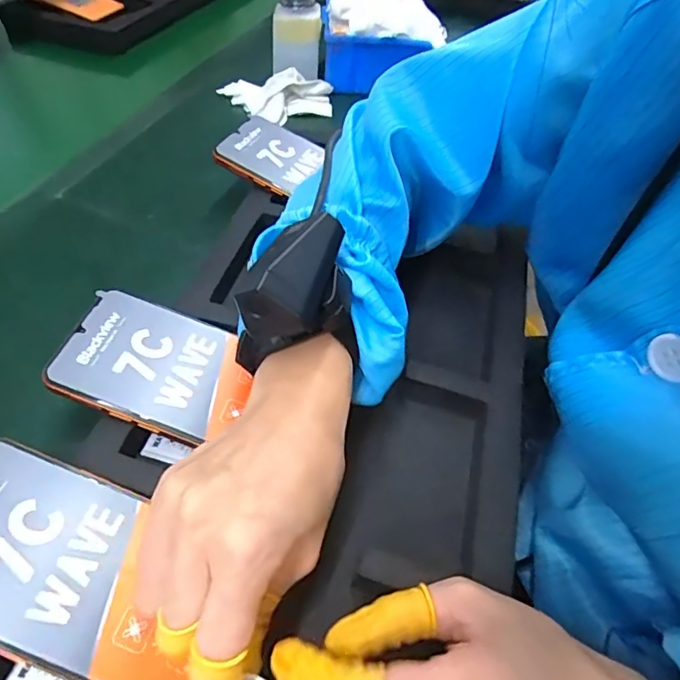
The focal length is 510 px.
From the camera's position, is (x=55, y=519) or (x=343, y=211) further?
(x=343, y=211)

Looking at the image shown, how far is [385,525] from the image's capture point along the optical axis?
11.07 inches

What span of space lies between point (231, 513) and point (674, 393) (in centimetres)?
18.4

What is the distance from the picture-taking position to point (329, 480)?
0.232 metres

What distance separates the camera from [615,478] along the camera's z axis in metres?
0.241

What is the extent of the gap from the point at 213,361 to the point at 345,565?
0.435 feet

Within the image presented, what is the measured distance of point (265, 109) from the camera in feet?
1.759

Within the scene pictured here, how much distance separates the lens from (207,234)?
42.9 cm

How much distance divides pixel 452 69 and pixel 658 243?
0.465 ft

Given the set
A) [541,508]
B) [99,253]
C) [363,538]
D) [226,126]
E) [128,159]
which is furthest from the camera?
[226,126]

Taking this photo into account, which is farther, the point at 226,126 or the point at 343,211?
the point at 226,126

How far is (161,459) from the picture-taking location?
0.291 m

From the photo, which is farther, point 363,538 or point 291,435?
point 363,538

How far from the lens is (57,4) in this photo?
669 mm

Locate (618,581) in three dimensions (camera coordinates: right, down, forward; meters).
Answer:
(0.144, 0.125, 0.289)

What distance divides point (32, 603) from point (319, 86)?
1.735 feet

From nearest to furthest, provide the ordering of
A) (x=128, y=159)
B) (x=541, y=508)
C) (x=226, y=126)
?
1. (x=541, y=508)
2. (x=128, y=159)
3. (x=226, y=126)

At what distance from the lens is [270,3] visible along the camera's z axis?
83.5 centimetres

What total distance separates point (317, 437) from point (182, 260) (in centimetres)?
24.0

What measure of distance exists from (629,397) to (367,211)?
0.525 feet

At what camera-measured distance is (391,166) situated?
0.290 meters

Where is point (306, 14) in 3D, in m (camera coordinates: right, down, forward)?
(-0.036, -0.343, 0.525)

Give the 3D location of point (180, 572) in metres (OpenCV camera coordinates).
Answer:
(-0.061, 0.088, 0.196)
